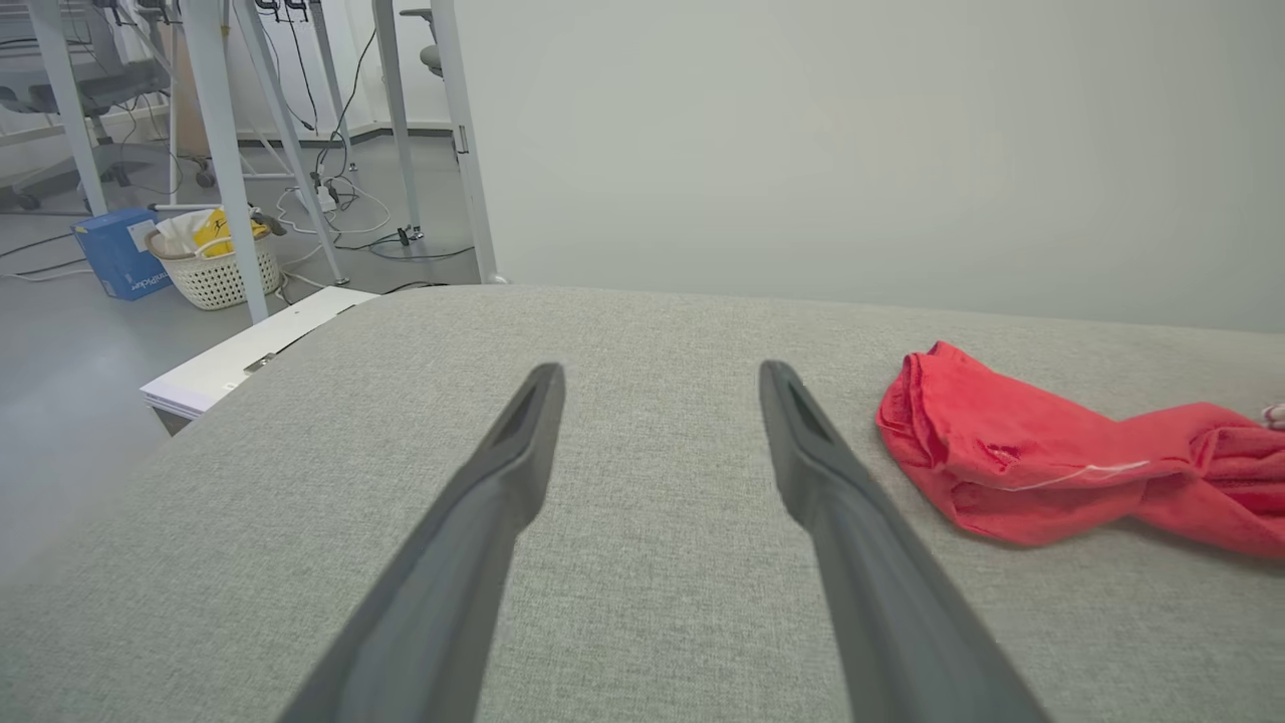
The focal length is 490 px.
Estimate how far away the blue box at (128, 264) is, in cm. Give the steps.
True size ~ 21.9 cm
Opposite edges: (111, 213), (139, 297)
Size in the image = sqrt((139 - 111)**2 + (297 - 213)**2) = 89 px
Depth = focal length * true size / size in the image = 490 * 21.9 / 89 = 120.6 cm
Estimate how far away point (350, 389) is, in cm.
32.6
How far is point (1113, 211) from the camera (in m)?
0.551
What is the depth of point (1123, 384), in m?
0.322
